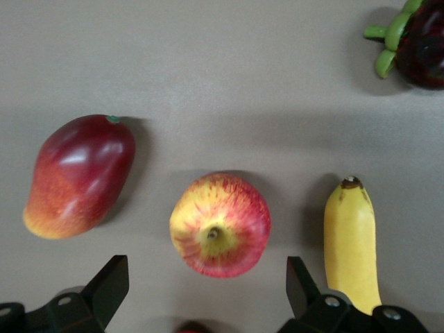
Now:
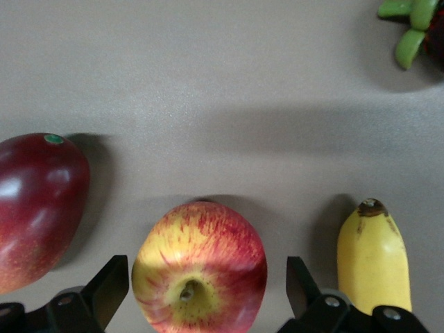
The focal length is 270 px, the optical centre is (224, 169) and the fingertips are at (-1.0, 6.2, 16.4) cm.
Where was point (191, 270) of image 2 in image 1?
[217, 217]
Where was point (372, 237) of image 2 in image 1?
[349, 204]
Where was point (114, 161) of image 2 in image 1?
[151, 140]
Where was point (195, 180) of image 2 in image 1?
[215, 158]
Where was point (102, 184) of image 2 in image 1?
[140, 158]
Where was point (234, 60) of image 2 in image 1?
[251, 64]
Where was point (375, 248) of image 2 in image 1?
[352, 212]
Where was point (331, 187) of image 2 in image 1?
[322, 167]
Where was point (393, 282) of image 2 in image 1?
[363, 237]
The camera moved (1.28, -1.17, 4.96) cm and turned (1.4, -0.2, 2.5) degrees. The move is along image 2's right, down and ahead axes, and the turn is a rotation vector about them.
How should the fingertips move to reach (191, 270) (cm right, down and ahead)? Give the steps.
Same point in image 1: (217, 217)
Lens distortion: small
Without the rotation = (217, 217) rotated by (-1.4, 0.2, -2.5) degrees = (220, 224)
Disparity in y = 224 - 270 = -46 px
Pixels from centre = 224 - 169 = 55 px
Depth = (focal length * move down - pixels from centre * move ahead) / disparity = (270 * (-1.17) - 55 * 4.96) / (-46) = (-315.9 - 272.8) / (-46) = -588.7 / (-46) = 12.8 cm
Right of the camera = (x - centre x) * depth / focal length = (191 - 224) * 12.8 / 270 = -1.6 cm
Down from the camera = (y - centre y) * depth / focal length = (270 - 169) * 12.8 / 270 = 4.8 cm
From the fingertips = (right, down, depth) - fingertips = (-1.6, 4.8, 12.8) - (-1.0, 6.2, 16.4) = (-0.6, -1.4, -3.6) cm
Between the fingers? maybe
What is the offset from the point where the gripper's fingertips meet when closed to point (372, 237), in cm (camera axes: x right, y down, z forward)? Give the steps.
Same point in image 1: (349, 204)
Lens distortion: small
Without the rotation = (349, 204) rotated by (-1.4, 0.2, -2.5) degrees = (352, 205)
Disparity in y = 205 - 237 = -32 px
Pixels from centre = 205 - 169 = 36 px
Depth = (focal length * move down - pixels from centre * move ahead) / disparity = (270 * (-1.17) - 36 * 4.96) / (-32) = (-315.9 - 178.56) / (-32) = -494.46 / (-32) = 15.5 cm
Right of the camera = (x - centre x) * depth / focal length = (372 - 224) * 15.5 / 270 = 8.5 cm
Down from the camera = (y - centre y) * depth / focal length = (237 - 169) * 15.5 / 270 = 3.9 cm
From the fingertips = (right, down, depth) - fingertips = (8.5, 3.9, 15.5) - (-1.0, 6.2, 16.4) = (9.5, -2.3, -0.9) cm
Between the fingers? no
